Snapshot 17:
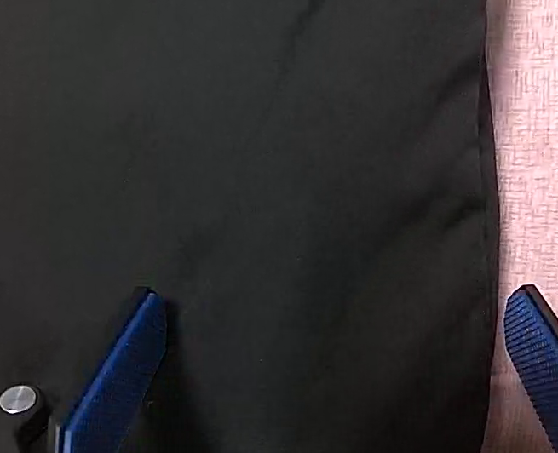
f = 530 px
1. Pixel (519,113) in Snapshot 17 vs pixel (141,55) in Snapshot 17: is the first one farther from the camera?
no
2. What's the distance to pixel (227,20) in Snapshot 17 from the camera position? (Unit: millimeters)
Estimated at 151 mm.
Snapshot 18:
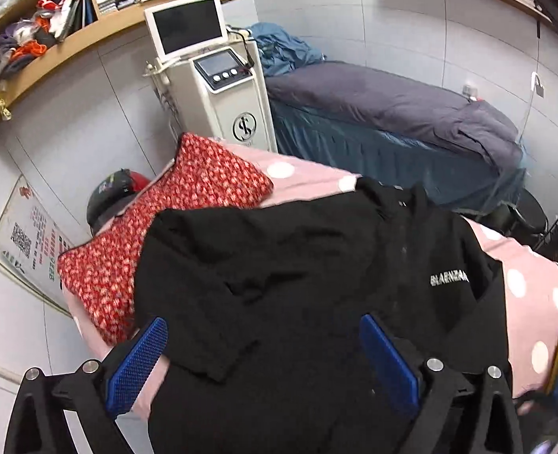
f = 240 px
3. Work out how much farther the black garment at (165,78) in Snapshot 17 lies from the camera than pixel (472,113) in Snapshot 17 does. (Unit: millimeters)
The black garment at (165,78) in Snapshot 17 is 30 mm farther back.
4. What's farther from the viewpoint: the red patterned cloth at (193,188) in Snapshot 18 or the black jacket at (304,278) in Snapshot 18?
It's the red patterned cloth.
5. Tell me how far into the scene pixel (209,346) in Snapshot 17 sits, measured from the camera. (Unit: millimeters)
Depth: 146 mm.
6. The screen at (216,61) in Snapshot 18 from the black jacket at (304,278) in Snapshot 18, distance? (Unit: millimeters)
Around 907 mm, point to point.
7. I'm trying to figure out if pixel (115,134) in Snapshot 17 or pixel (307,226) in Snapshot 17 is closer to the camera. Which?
Should be pixel (307,226) in Snapshot 17.
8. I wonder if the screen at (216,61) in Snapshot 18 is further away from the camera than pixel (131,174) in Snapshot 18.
no
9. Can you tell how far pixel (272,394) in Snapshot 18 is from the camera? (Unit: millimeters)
Approximately 288 mm.
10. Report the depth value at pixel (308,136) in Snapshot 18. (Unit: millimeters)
It's roughly 1281 mm from the lens.
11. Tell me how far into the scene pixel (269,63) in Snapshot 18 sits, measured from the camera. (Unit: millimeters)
Looks like 1224 mm.
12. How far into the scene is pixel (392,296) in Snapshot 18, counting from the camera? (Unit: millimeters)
It's 370 mm away.
